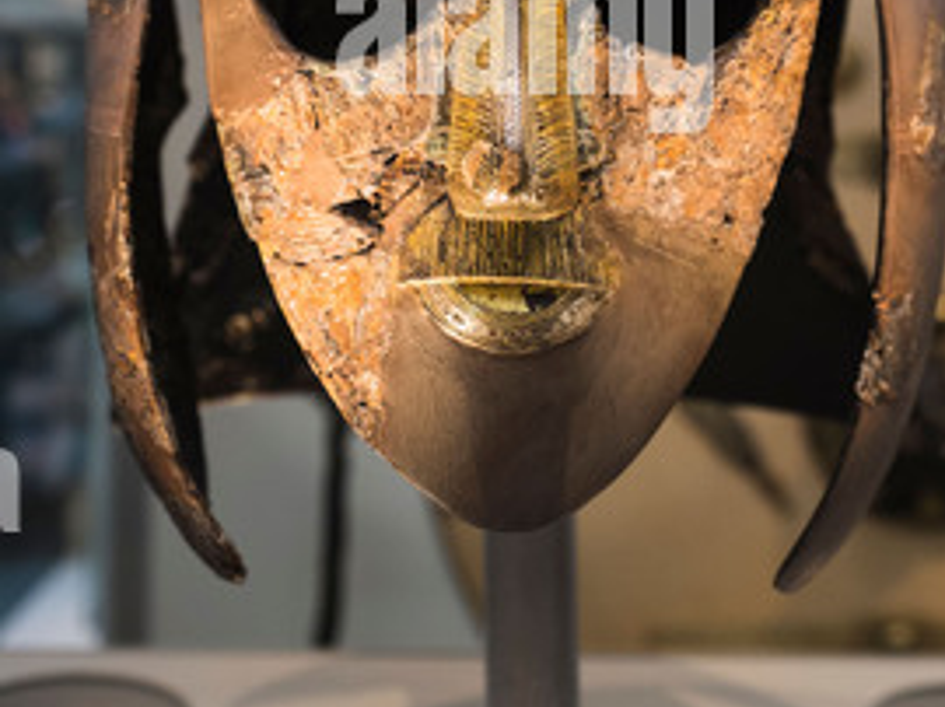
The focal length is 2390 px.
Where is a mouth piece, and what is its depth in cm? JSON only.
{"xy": [509, 281], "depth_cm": 54.7}
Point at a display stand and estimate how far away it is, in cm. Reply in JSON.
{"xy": [533, 680], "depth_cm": 67.0}
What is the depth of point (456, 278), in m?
0.55
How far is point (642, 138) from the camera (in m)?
0.57
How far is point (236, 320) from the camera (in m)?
0.77
